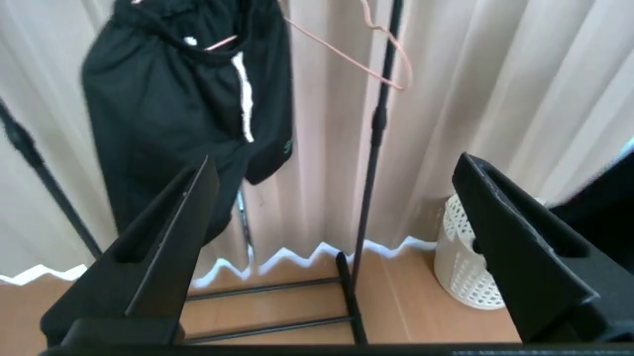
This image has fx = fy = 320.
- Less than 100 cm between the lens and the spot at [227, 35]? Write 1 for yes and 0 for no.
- 1
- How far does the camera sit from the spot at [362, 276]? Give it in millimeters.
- Looks like 1344 mm.
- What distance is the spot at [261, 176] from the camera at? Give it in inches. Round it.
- Roughly 34 in from the viewpoint.
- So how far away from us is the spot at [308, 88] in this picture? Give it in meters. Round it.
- Around 0.86 m.
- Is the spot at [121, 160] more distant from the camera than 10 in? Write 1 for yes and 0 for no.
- 1
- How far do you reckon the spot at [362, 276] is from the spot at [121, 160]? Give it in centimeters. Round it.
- I'd say 107 cm.
